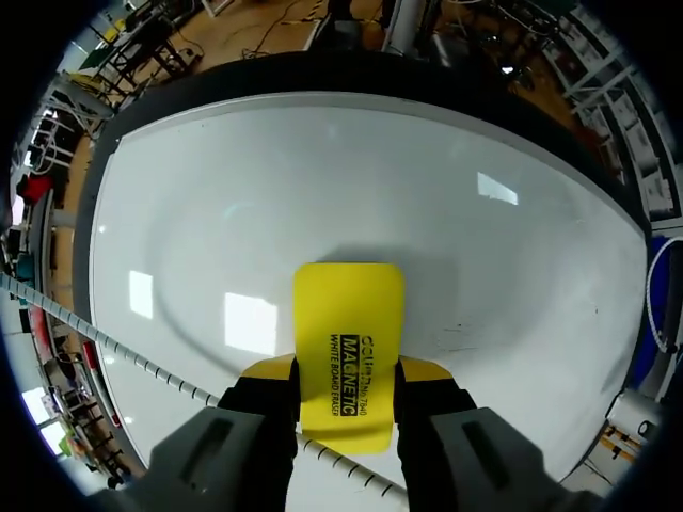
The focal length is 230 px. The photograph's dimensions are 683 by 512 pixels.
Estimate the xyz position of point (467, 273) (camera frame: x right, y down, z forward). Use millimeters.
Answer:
(73, 7, 122)

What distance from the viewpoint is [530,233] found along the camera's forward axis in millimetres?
121

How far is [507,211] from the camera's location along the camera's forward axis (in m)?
0.121

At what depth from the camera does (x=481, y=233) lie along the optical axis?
12.2 centimetres

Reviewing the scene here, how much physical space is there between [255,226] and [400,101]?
12.9cm

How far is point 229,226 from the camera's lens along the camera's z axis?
126mm

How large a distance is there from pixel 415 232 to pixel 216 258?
0.123m

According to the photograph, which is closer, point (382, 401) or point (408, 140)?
point (382, 401)

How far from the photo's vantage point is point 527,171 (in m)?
0.121

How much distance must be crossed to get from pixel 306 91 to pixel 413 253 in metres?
0.136

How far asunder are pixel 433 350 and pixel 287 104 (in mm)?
190

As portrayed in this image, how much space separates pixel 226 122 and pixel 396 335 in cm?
18.1

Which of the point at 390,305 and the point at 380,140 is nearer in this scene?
the point at 390,305

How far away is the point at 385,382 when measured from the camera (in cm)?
8.9

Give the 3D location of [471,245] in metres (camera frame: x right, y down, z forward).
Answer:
(0.075, -0.009, 0.122)

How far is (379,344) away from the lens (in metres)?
0.091

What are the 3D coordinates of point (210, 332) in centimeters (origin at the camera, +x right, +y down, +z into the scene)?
(-9.1, 4.7, 12.5)

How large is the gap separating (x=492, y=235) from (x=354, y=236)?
0.089 m

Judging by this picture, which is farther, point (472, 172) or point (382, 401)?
point (472, 172)

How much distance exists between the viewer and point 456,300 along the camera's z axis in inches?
4.80

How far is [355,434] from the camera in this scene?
86 mm
